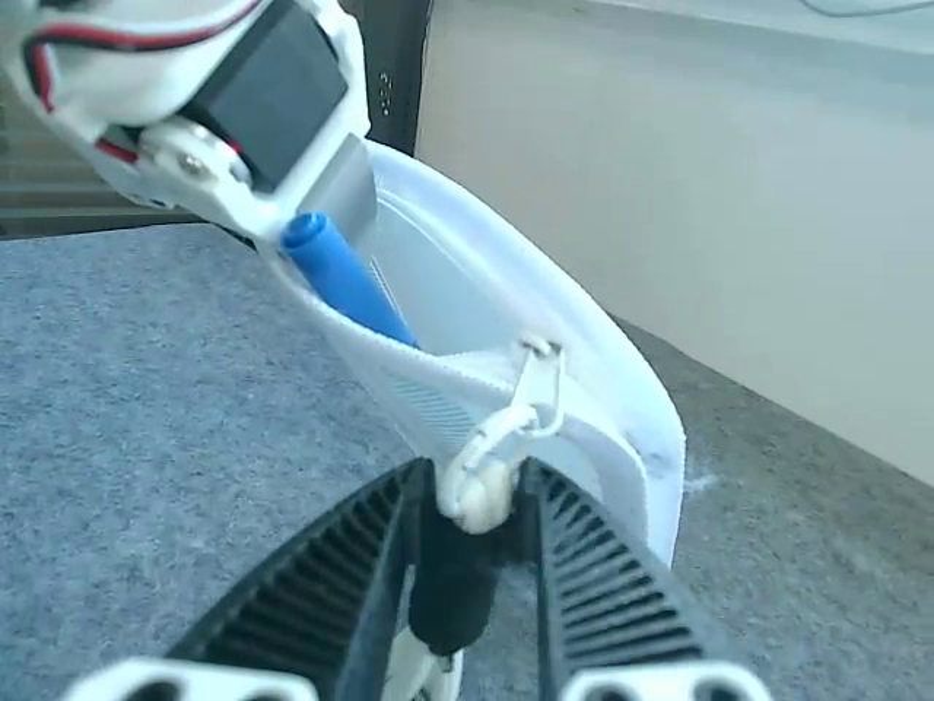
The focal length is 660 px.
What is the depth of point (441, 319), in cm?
16.9
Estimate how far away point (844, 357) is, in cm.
46.4
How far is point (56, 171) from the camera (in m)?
0.609
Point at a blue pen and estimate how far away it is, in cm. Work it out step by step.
Location: (343, 276)
Edge pixels: (327, 304), (369, 272)
Size in the image = √((369 - 327)² + (304 - 272)²) = 53 px
Physical size ≈ 1.2 cm
Depth = focal length × physical size / size in the image = 660 × 1.2 / 53 = 14.9 cm
